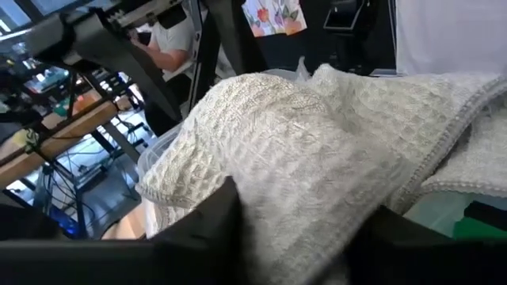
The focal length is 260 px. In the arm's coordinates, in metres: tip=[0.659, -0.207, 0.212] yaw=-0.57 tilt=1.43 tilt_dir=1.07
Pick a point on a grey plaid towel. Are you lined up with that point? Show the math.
Grey plaid towel: pixel (301, 150)
Going straight down, the gripper lands at: (279, 189)
Offset right in the image ~ 0.017 m
Offset up in the image ~ -0.017 m (measured in the arm's xy plane; from this camera angle, the point appears above the landing spot)
Image right, in the arm's axes = (cos(yaw), sin(yaw)) = (cos(-0.57), sin(-0.57)) = (0.842, -0.540)
Image up, in the arm's axes = (-sin(yaw), cos(yaw)) = (0.540, 0.842)
Move = offset right * image right + offset up * image up = 0.017 * (0.842, -0.540) + (-0.017) * (0.540, 0.842) = (0.005, -0.023) m
New position = tip + move = (0.659, -0.207) + (0.005, -0.023) = (0.664, -0.230) m
Length of the move = sqrt(0.005**2 + (-0.023)**2) = 0.024 m
Lined up (within 0.02 m)? 0.024 >= 0.02, so no
